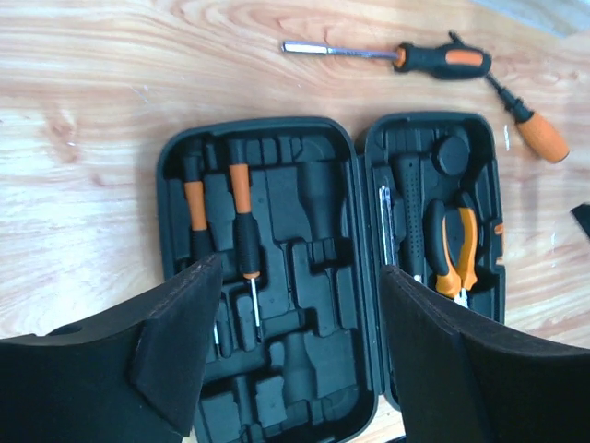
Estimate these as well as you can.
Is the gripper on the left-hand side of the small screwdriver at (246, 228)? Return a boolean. false
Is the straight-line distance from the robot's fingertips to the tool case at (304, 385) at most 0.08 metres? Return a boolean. false
